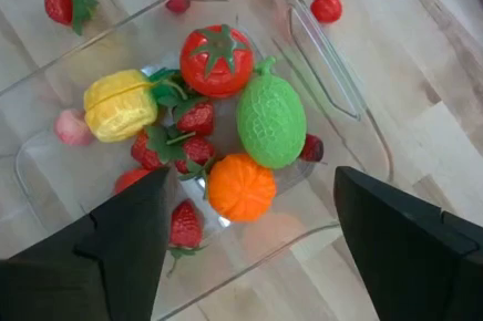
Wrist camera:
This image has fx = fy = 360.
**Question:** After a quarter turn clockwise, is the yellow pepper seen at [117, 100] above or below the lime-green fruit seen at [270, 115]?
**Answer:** above

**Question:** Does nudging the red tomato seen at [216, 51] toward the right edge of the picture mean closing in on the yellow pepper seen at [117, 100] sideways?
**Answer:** no

